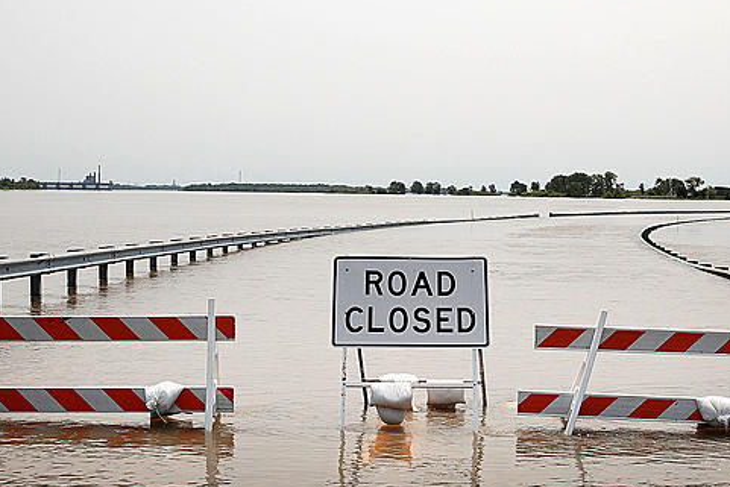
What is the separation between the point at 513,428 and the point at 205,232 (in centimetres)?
6815

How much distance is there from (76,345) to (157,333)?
592 centimetres

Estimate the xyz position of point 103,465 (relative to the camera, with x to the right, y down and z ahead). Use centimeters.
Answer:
(-195, 166, 899)

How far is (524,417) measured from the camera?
11024mm

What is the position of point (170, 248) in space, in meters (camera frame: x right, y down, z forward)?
(-5.80, 0.14, 35.71)

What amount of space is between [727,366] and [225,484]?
8.25m

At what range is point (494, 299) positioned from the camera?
24.9 meters

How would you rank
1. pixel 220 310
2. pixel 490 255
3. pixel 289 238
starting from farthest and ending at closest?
pixel 289 238, pixel 490 255, pixel 220 310

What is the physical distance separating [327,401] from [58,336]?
280 centimetres

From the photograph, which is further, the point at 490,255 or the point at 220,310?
the point at 490,255

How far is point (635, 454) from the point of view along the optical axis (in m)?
9.54

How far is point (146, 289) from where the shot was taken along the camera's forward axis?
1162 inches

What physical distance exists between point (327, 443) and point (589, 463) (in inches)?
84.7

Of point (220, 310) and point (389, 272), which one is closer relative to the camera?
point (389, 272)

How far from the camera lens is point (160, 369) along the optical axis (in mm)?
13931

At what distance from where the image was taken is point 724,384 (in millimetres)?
13212

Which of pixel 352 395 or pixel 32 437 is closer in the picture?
pixel 32 437

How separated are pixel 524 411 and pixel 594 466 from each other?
1580 mm

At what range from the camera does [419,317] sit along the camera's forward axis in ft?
35.8

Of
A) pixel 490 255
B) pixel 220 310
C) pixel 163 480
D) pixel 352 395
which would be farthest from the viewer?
pixel 490 255

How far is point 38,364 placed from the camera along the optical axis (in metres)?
14.3

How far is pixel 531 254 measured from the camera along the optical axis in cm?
4571

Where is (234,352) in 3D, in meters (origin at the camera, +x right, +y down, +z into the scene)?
(-1.72, 1.44, 15.78)
